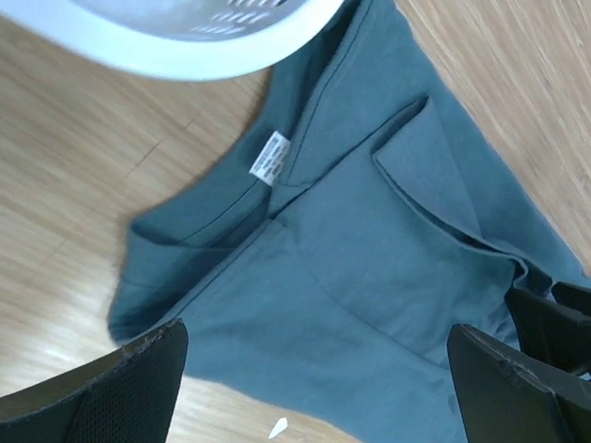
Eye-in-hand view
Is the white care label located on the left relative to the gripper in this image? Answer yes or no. yes
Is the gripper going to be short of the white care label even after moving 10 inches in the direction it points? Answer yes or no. no
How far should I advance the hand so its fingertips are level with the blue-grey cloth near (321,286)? 3.5 inches
